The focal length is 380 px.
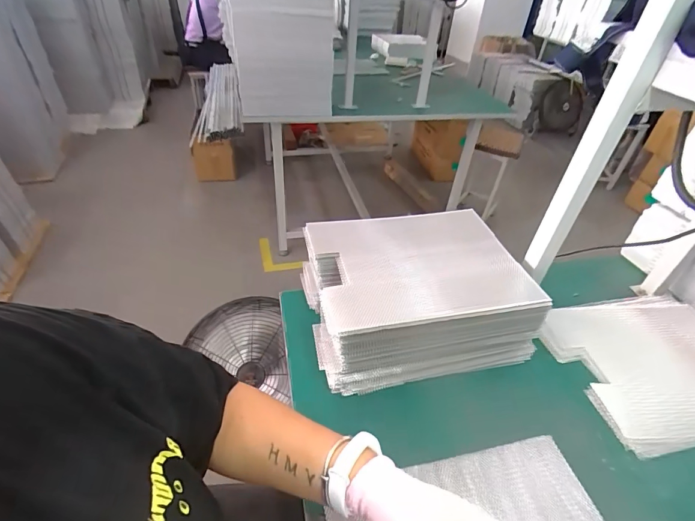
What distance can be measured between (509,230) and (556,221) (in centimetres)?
180.4

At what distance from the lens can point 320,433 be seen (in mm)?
380

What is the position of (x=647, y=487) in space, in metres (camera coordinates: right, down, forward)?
(0.396, 0.299, 0.496)

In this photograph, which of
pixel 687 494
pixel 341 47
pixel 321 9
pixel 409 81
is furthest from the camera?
pixel 341 47

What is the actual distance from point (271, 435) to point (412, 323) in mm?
230

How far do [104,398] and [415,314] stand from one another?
38.5 centimetres

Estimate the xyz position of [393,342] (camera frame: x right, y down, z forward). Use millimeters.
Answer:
(65, 115, 529)

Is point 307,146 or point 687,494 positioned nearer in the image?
point 687,494

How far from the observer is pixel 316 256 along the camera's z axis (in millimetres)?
619

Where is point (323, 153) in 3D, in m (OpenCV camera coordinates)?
(-0.164, -0.736, 2.593)

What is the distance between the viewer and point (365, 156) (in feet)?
8.809

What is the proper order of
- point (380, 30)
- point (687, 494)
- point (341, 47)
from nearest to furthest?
point (687, 494) → point (341, 47) → point (380, 30)

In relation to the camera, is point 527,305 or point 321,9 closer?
point 527,305

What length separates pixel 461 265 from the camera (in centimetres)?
62.6

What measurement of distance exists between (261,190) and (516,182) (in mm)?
1412

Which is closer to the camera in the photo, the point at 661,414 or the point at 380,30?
the point at 661,414

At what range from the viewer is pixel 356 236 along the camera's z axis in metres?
0.646

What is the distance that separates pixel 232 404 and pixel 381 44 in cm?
235.6

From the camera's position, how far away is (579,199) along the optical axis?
1.874ft

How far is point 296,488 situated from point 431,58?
1.968 metres

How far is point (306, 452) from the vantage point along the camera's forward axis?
1.181 ft

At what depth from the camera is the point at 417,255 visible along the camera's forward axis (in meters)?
0.630

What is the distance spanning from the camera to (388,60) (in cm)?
205.0
